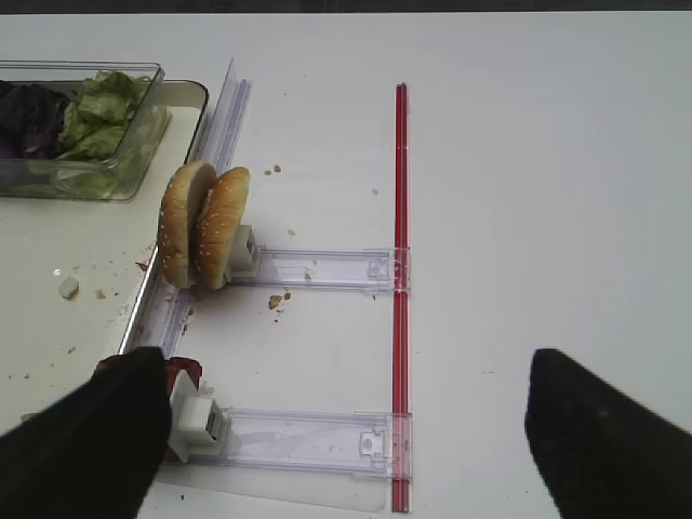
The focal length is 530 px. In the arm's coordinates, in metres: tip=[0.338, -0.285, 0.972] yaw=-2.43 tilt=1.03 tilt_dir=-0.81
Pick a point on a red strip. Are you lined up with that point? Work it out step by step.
Red strip: at (401, 296)
Going straight down, the gripper lands: below the picture
Error right in the picture ≈ 0.025 m
Error up in the picture ≈ 0.156 m
Picture right, in the arm's axes = (cos(yaw), sin(yaw)) = (cos(-2.43), sin(-2.43)) = (-0.757, -0.653)
Picture up, in the arm's axes = (-sin(yaw), cos(yaw)) = (0.653, -0.757)
Move = error right × picture right + error up × picture up = 0.025 × (-0.757, -0.653) + 0.156 × (0.653, -0.757) = (0.083, -0.134) m
Goal = tip + move = (0.338, -0.285) + (0.083, -0.134) = (0.421, -0.419) m
Length of the move = √(0.083² + (-0.134)²) = 0.158 m
Lined up (within 0.02 m)? 0.158 ≥ 0.02, so no
